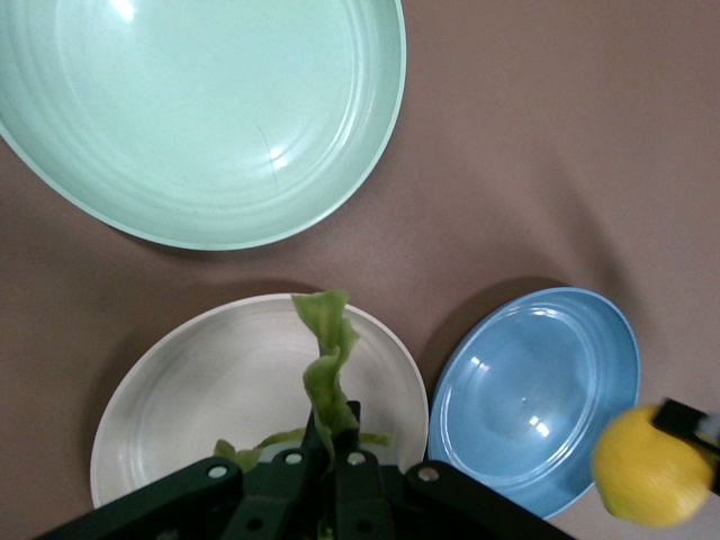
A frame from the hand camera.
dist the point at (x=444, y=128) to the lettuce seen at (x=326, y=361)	0.196 m.
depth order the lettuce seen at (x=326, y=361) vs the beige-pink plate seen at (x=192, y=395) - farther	The beige-pink plate.
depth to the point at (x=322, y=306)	0.141 m.
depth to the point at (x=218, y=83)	0.222 m.
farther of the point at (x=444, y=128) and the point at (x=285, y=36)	The point at (x=444, y=128).
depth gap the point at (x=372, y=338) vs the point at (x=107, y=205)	0.069 m.
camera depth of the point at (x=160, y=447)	0.247 m.
